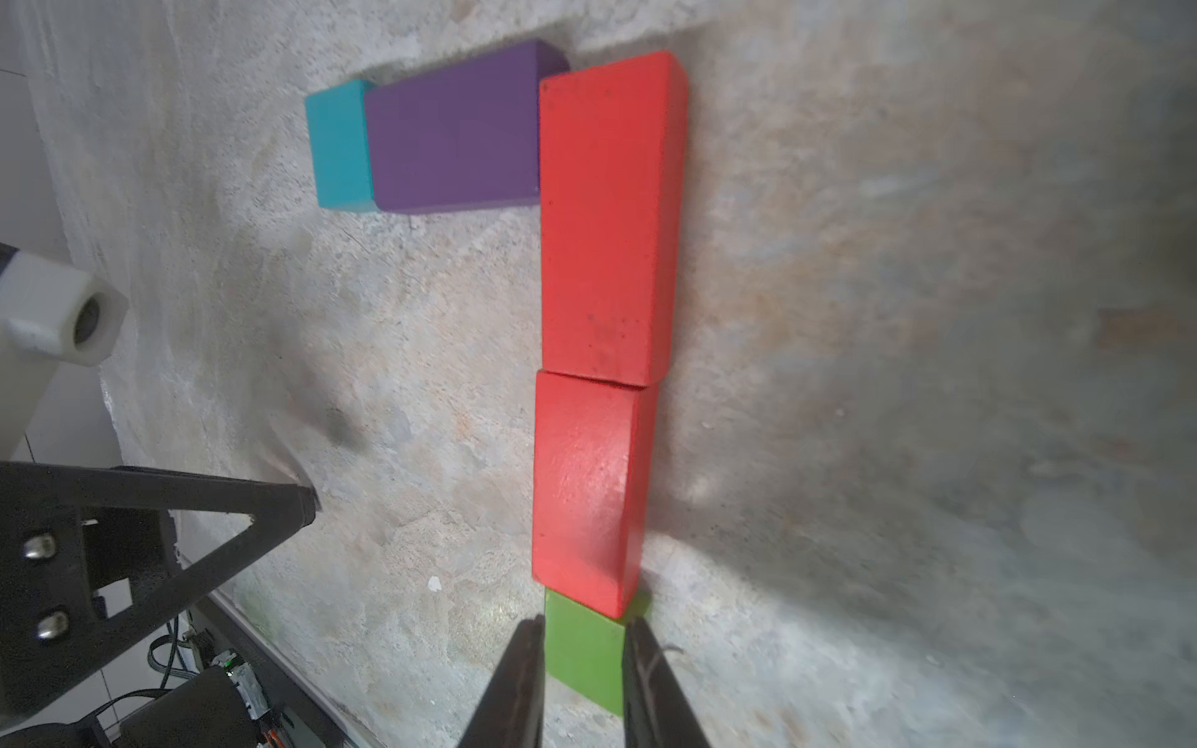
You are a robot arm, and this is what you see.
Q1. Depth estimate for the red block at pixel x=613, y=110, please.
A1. Roughly 8.5 centimetres from the viewpoint.

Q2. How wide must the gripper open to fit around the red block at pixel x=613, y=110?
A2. roughly 3.1 centimetres

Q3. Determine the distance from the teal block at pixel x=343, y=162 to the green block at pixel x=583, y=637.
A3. They're about 15.1 centimetres apart.

